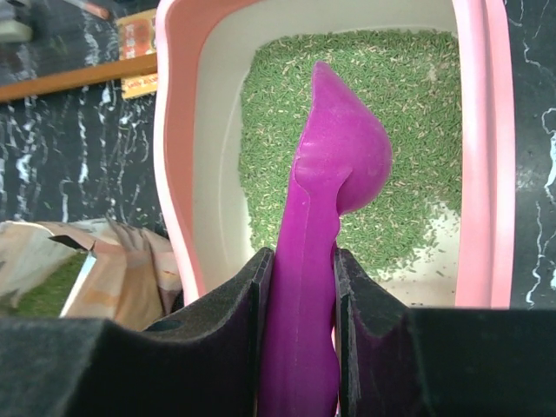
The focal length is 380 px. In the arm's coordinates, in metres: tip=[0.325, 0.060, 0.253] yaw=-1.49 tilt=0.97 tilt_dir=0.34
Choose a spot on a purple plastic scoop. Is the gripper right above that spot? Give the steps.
Purple plastic scoop: pixel (342, 162)
Going straight down, the gripper lands at: (304, 256)
Error right in the image ≈ 0.009 m
Error up in the image ≈ 0.040 m
Image right, in the arm's axes = (cos(yaw), sin(yaw)) = (cos(-1.49), sin(-1.49)) = (0.081, -0.997)
Image up, in the arm's axes = (-sin(yaw), cos(yaw)) = (0.997, 0.081)
Move = error right × image right + error up × image up = 0.009 × (0.081, -0.997) + 0.040 × (0.997, 0.081) = (0.041, -0.006) m
Goal = tip + move = (0.325, 0.060) + (0.041, -0.006) = (0.366, 0.054) m
Length of the move = √(0.041² + (-0.006)²) = 0.041 m
Lined up (within 0.02 m)? 0.041 ≥ 0.02, so no
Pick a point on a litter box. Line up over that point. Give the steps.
Litter box: pixel (211, 30)
Going straight down, the gripper lands at: (304, 256)
Error right in the image ≈ -0.154 m
Error up in the image ≈ 0.199 m
Image right, in the arm's axes = (cos(yaw), sin(yaw)) = (cos(-1.49), sin(-1.49)) = (0.081, -0.997)
Image up, in the arm's axes = (-sin(yaw), cos(yaw)) = (0.997, 0.081)
Move = error right × image right + error up × image up = -0.154 × (0.081, -0.997) + 0.199 × (0.997, 0.081) = (0.186, 0.170) m
Goal = tip + move = (0.325, 0.060) + (0.186, 0.170) = (0.511, 0.230) m
Length of the move = √(0.186² + 0.170²) = 0.252 m
Already lined up (within 0.02 m)? 0.252 ≥ 0.02, so no
